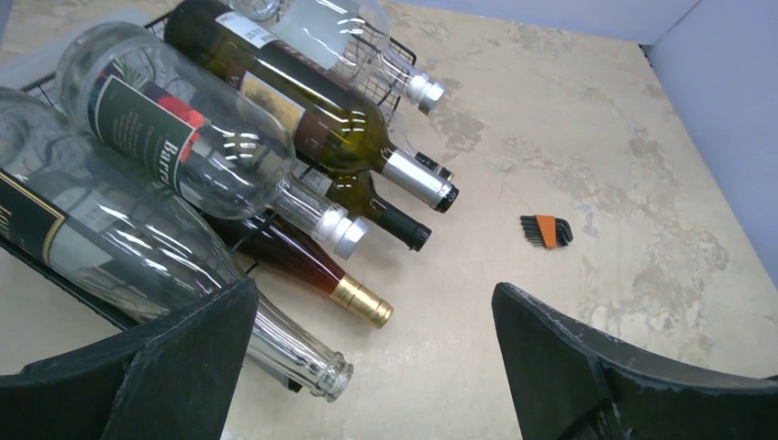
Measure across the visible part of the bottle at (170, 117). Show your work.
Actual size ~ 24.4 cm
Opposite edges: (68, 47), (355, 244)
Size in the image = sqrt((355 - 68)**2 + (244 - 47)**2) = 348 px
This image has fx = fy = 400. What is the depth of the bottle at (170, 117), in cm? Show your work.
Distance from the camera = focal length * actual size / size in the image = 400 * 24.4 / 348 = 28.0 cm
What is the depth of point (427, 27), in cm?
69.4
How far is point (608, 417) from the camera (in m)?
0.069
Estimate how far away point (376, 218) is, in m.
0.435
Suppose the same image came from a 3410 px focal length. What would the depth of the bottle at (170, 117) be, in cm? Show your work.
Distance from the camera = focal length * actual size / size in the image = 3410 * 24.4 / 348 = 239.1 cm
